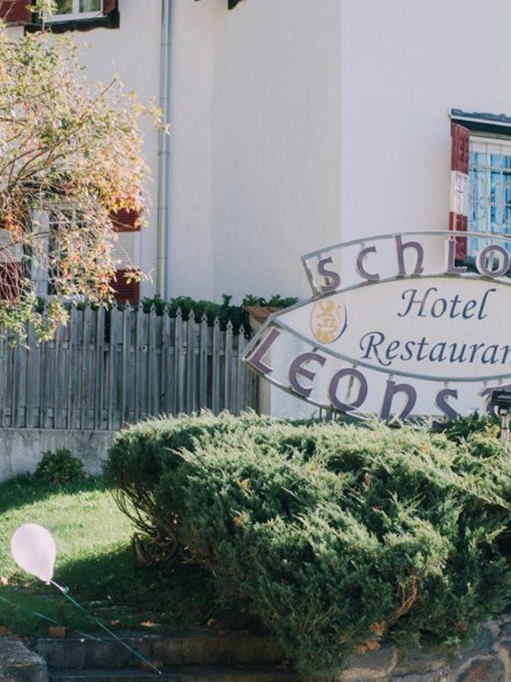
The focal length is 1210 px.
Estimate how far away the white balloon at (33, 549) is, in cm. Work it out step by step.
Edges: (34, 523), (35, 577)
Actual size ≈ 30.7 cm
Size in pixels = √((35 - 34)² + (577 - 523)²) = 54 px
Distance = focal length · actual size / size in pixels = 1210 · 30.7 / 54 = 687.9 cm
